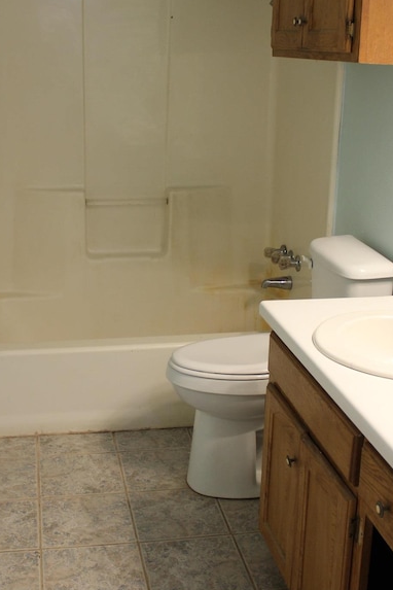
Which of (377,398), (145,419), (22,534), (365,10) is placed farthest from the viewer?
(145,419)

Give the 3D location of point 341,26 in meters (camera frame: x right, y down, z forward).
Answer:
(0.40, -0.74, 2.22)

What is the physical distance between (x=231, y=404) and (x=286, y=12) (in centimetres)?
130

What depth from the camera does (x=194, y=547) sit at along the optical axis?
8.41 feet

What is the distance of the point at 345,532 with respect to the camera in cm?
177

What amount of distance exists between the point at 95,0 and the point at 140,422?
1.86 meters

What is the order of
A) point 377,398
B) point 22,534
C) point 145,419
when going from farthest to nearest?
point 145,419 → point 22,534 → point 377,398

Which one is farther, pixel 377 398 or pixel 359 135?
pixel 359 135

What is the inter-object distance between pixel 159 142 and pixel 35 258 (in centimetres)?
81

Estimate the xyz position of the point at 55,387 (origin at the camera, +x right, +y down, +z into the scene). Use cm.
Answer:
(-55, 36, 318)

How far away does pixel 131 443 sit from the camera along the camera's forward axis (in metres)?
3.19

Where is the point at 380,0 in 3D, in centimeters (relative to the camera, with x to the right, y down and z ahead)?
(48, -77, 211)

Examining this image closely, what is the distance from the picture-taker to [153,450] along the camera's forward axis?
124 inches

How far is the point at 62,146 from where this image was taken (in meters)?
3.73

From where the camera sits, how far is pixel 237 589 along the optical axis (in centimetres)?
238

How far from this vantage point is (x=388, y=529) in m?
1.59

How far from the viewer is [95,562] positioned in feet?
8.15

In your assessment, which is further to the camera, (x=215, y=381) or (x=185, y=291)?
(x=185, y=291)

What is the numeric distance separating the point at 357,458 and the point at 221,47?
2537 mm

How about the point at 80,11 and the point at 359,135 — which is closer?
the point at 359,135

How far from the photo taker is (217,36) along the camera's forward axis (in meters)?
3.74

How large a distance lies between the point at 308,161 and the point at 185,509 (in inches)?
58.5

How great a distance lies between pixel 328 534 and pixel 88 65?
2.51 m
